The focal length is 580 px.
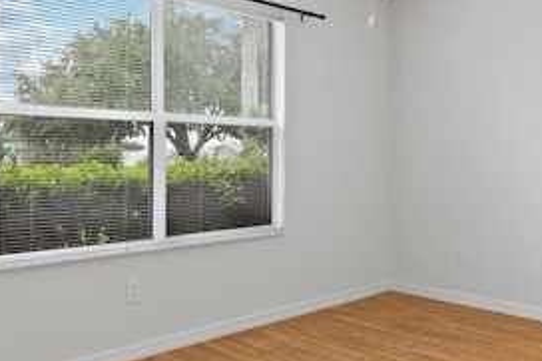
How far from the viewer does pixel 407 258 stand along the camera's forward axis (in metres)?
4.86

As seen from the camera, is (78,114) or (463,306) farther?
(463,306)

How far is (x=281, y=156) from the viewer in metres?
4.16

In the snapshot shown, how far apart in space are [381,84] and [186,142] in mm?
1927

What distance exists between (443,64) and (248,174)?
183cm

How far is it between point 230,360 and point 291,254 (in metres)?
1.07

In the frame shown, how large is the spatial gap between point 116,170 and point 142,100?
44cm

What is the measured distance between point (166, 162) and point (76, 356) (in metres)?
1.18

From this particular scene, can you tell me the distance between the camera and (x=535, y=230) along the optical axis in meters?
3.98

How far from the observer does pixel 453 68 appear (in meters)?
4.44

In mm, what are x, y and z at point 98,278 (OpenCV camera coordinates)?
(-930, 533, 3311)

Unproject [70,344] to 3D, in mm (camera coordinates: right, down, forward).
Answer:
(-1043, 863, 3217)

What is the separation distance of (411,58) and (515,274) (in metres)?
1.94

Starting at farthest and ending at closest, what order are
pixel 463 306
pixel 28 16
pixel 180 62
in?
pixel 463 306
pixel 180 62
pixel 28 16

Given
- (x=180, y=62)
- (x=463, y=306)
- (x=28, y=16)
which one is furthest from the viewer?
(x=463, y=306)

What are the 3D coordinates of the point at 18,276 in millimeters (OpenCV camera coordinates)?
(-1242, 474, 3054)

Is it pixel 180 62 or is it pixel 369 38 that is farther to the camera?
pixel 369 38

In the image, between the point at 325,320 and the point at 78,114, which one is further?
the point at 325,320

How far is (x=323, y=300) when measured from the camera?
446 cm

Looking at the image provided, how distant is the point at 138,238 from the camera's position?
3536 mm

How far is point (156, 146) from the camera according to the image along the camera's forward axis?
357 centimetres

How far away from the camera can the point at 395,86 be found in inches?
192

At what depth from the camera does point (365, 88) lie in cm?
471
